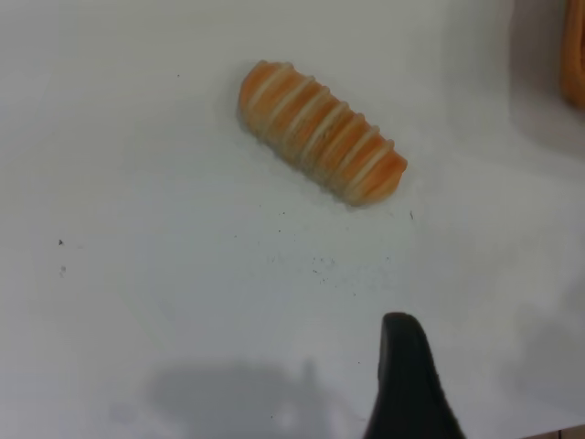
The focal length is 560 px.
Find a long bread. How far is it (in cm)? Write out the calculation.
Pixel: (322, 133)
Opposite edges: (245, 78), (394, 191)
Size in pixels = sqrt((394 - 245)^2 + (191 - 78)^2) = 187 px
Physical size ≈ 14.4 cm
Distance from the camera = focal length * physical size / size in pixels = 560 * 14.4 / 187 = 43.1 cm
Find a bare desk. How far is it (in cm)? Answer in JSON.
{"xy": [138, 183], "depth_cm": 43.6}
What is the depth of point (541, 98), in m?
0.49
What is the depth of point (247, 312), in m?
0.42
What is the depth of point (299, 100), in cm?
42.2
